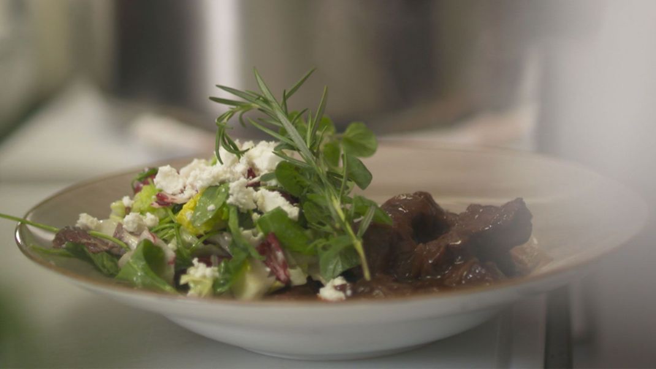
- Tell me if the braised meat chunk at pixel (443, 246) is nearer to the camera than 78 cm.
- Yes.
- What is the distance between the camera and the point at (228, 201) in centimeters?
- Looks like 46.1 cm.
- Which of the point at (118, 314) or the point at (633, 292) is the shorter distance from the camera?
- The nearer one is the point at (633, 292).
